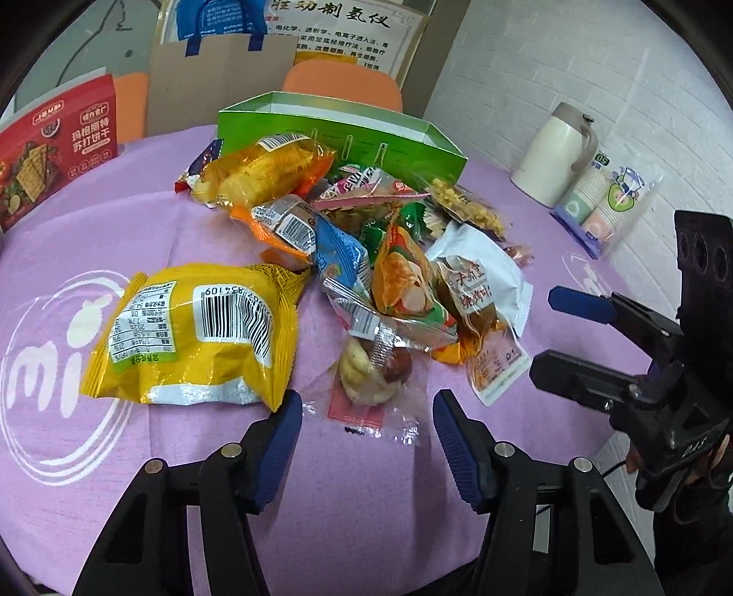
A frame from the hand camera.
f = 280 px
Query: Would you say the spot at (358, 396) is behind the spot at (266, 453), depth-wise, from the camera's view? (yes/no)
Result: yes
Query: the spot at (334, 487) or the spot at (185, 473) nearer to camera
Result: the spot at (185, 473)
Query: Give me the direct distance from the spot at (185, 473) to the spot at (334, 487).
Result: 6.6 cm
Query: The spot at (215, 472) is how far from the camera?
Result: 6.0 cm
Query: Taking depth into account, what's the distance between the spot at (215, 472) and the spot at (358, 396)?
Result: 7.1 cm
